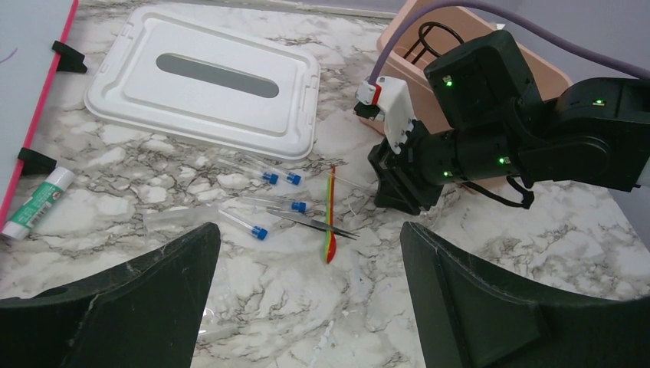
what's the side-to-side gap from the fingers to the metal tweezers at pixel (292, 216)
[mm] Maybe 37 mm to the left.
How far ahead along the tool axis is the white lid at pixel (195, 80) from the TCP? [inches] That'd be 12.9 in.
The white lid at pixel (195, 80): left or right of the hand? From what I can see, left.
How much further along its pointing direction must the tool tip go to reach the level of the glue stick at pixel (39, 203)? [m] 0.121 m.
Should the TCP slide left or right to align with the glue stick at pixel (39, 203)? Left!
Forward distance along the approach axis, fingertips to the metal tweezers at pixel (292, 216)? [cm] 16.5 cm along the approach axis.
